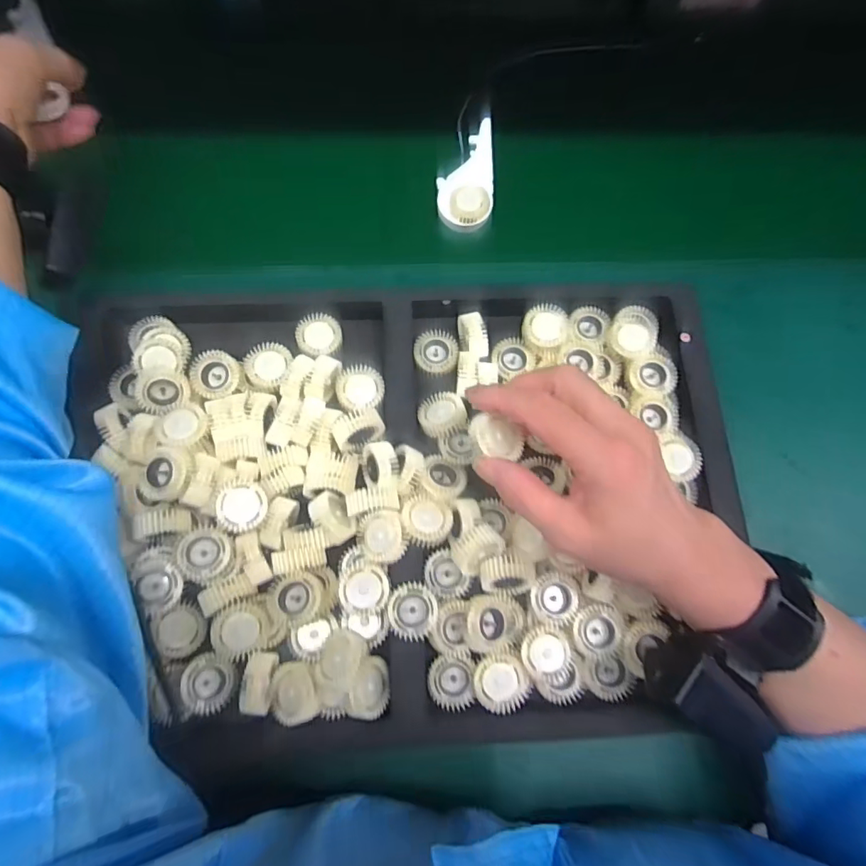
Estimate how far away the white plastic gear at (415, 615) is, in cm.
30.8
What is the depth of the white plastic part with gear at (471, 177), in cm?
43.8
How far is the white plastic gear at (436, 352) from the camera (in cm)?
37.2
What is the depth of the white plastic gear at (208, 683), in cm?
30.4
